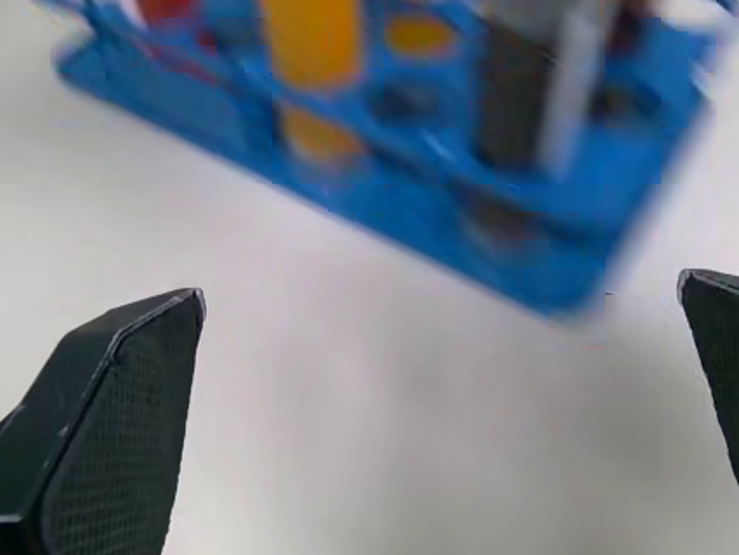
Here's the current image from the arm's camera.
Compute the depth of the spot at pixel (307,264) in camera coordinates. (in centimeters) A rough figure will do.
23

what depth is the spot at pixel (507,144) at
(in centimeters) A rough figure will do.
18

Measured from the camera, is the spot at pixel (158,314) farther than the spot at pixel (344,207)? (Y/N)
N.

